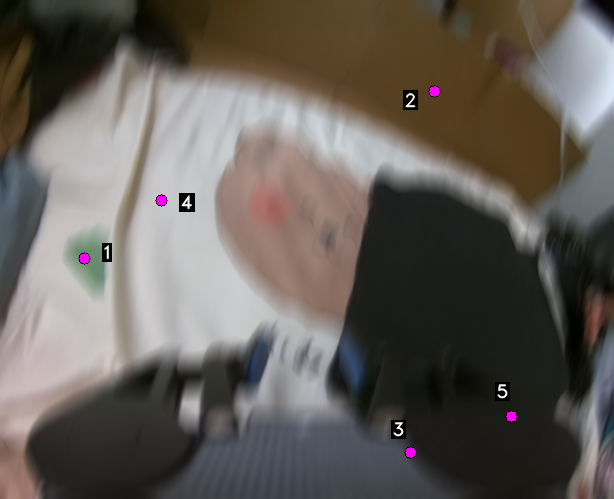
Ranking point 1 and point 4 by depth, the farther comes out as point 4.
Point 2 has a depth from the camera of 35 centimeters.
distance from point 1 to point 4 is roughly 8 centimeters
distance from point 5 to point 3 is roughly 3 centimeters
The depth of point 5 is 5 centimeters.
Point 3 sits 5 centimeters from the camera.
